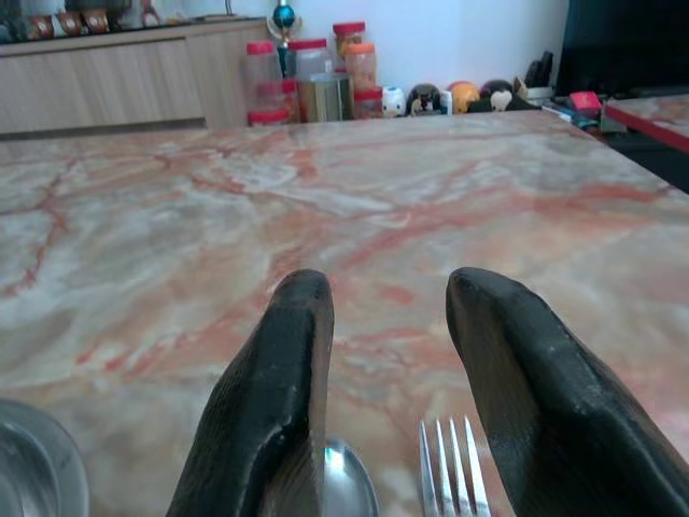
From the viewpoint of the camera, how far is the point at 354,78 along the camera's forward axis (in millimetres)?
1221

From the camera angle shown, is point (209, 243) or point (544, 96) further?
point (544, 96)

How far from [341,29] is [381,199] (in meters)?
1.012

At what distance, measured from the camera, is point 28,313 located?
0.308 meters

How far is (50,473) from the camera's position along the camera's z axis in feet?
0.463

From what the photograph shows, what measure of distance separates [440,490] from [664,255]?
9.83 inches

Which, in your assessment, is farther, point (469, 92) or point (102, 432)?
point (469, 92)

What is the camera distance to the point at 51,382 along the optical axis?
0.805 feet

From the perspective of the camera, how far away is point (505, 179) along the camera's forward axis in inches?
18.07

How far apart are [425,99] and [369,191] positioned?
36.70 inches

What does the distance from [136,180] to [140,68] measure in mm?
429

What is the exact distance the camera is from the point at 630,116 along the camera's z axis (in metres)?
0.663

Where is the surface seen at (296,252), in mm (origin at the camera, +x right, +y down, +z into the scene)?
(-40, -3, 354)

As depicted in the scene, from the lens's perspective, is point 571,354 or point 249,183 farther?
point 249,183

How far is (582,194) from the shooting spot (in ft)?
1.348

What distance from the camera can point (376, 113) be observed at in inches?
50.05

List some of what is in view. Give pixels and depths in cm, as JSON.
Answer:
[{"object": "fork", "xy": [462, 490], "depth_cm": 17.1}]

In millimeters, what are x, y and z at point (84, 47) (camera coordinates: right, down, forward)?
(-512, -408, 846)
